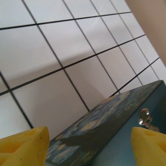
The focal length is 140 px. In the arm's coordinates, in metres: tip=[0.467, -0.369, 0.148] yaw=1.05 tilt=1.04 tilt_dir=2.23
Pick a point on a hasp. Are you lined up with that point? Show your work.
Hasp: pixel (144, 117)
Where the gripper would land if lowered vertically: (38, 142)
Error right in the picture: about 0.069 m
Error up in the picture: about 0.021 m
Picture right, in the arm's axes = (cos(yaw), sin(yaw)) = (cos(1.05), sin(1.05)) = (0.498, 0.867)
Picture up, in the arm's axes = (-sin(yaw), cos(yaw)) = (-0.867, 0.498)
Move = error right * picture right + error up * picture up = 0.069 * (0.498, 0.867) + 0.021 * (-0.867, 0.498) = (0.016, 0.070) m
Target = tip + move = (0.467, -0.369) + (0.016, 0.070) = (0.483, -0.299) m
Length of the move = sqrt(0.016^2 + 0.070^2) = 0.072 m
Lined up (within 0.02 m)? 0.072 >= 0.02, so no
